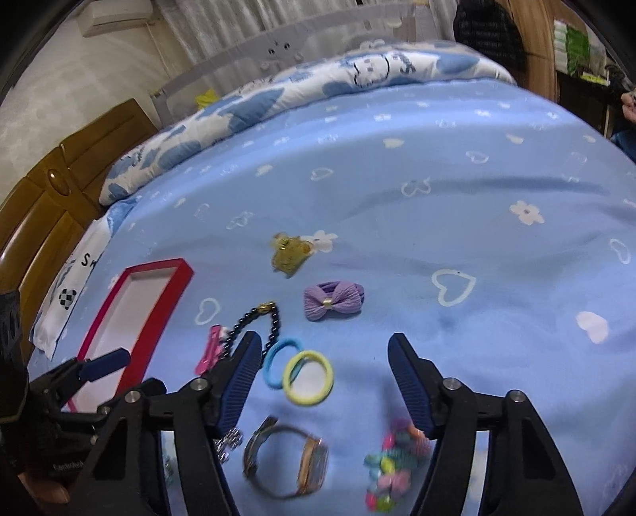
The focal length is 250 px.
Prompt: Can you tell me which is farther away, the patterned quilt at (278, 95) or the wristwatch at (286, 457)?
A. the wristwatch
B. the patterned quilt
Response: B

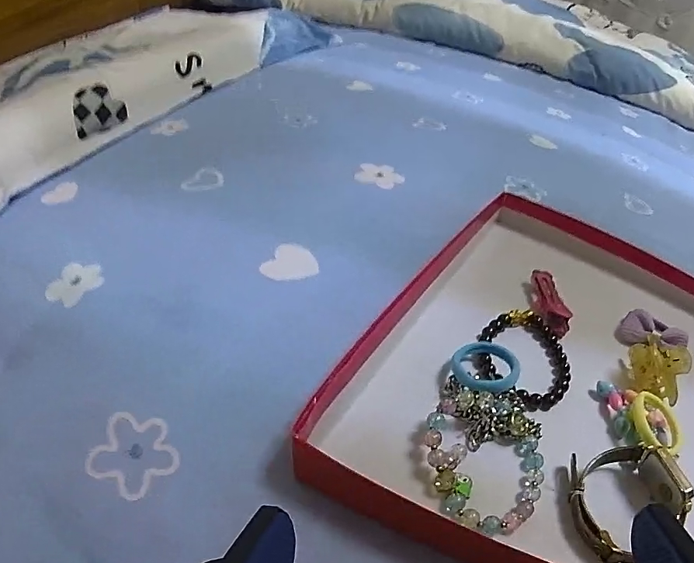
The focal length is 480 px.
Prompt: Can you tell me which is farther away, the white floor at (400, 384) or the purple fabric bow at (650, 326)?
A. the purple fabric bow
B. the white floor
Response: A

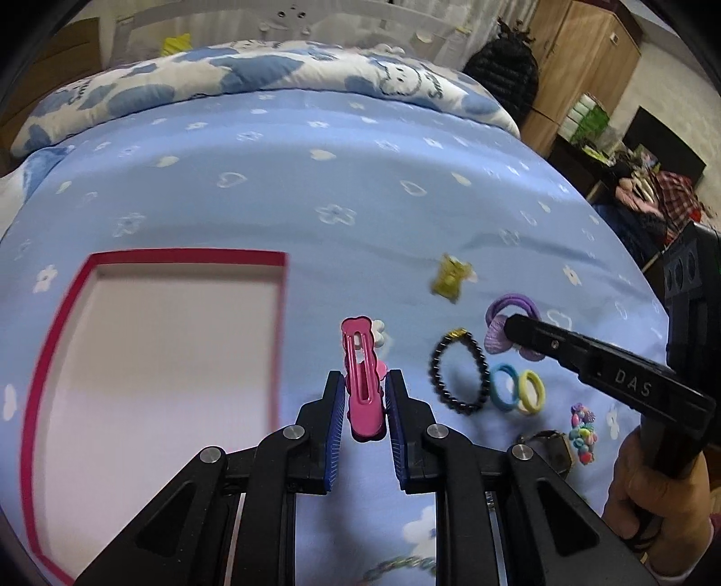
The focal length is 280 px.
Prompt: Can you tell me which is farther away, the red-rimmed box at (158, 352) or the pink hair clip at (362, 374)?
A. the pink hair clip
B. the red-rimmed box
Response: B

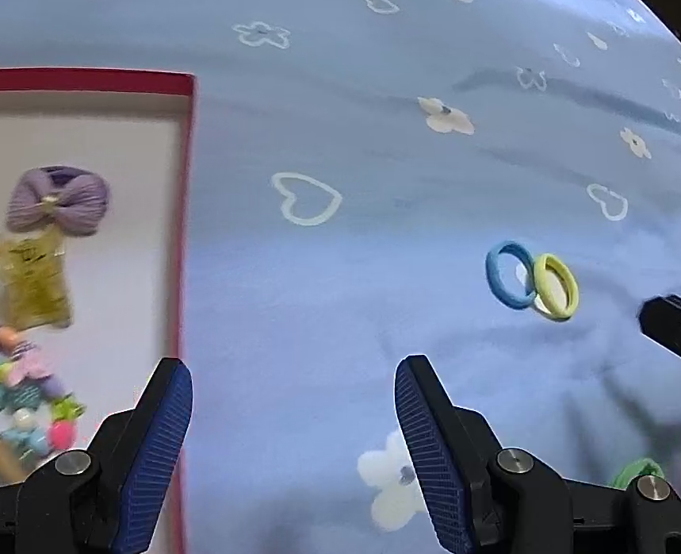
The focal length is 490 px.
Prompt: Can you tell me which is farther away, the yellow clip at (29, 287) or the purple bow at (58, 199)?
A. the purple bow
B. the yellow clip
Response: A

